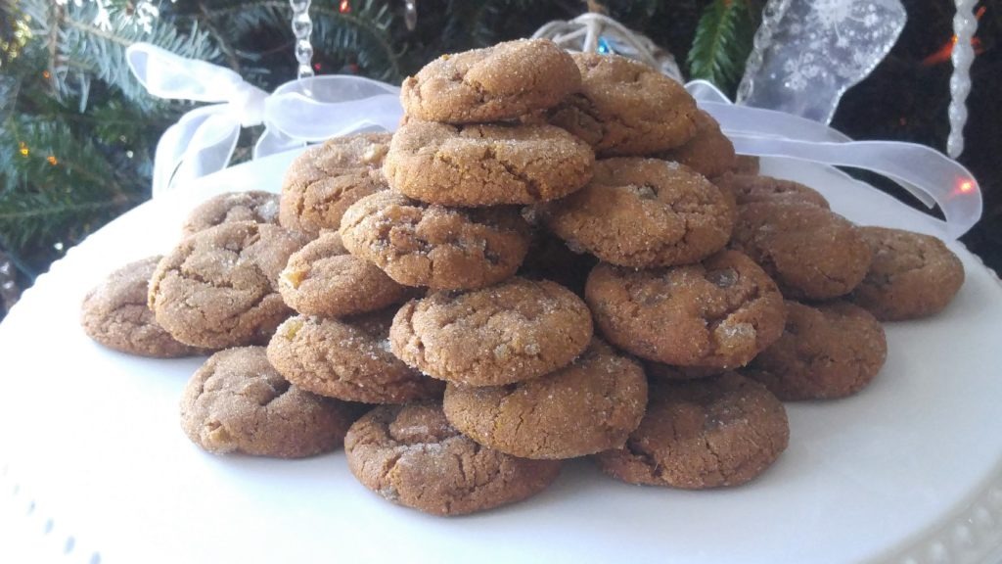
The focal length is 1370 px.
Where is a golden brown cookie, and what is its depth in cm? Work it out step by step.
Position in the image: (436, 464)
Opposite edges: (344, 440), (545, 488)
Apparent size = √((545 − 344)² + (488 − 440)²) = 207 px
Actual size ≈ 5.3 cm
Depth = focal length × actual size ÷ apparent size = 1370 × 5.3 ÷ 207 = 35.1 cm
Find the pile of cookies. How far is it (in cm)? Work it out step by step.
Position in the image: (523, 292)
Opposite edges: (83, 316), (961, 274)
Apparent size = √((961 − 83)² + (316 − 274)²) = 879 px
Actual size ≈ 23.7 cm
Depth = focal length × actual size ÷ apparent size = 1370 × 23.7 ÷ 879 = 36.9 cm
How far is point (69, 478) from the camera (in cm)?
36.5
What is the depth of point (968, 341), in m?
0.415
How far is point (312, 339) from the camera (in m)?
0.368
